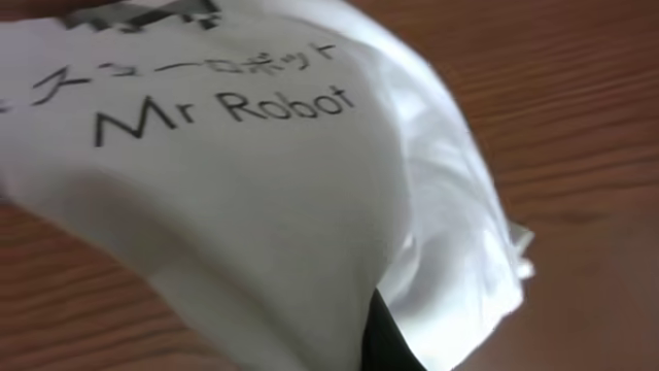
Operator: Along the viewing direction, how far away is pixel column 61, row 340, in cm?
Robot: 18.8 cm, roughly.
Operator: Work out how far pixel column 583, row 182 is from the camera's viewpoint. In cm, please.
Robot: Roughly 24.4 cm.
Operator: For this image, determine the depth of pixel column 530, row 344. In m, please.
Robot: It's about 0.241 m away.
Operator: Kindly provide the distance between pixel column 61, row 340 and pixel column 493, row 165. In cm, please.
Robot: Roughly 28.8 cm in a straight line.
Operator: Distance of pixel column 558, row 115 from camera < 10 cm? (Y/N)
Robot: N
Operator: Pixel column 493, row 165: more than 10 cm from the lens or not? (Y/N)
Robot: Y
